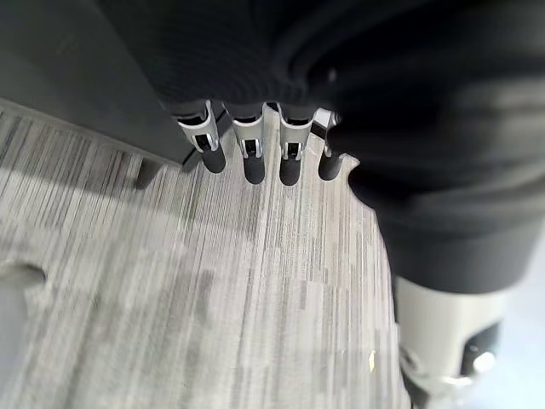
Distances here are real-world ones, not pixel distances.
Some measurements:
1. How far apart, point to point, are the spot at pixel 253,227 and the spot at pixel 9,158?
494 millimeters
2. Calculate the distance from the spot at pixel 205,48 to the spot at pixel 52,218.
561 millimeters
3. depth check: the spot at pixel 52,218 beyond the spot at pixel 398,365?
No
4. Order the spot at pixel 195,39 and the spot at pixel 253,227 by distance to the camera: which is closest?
The spot at pixel 195,39
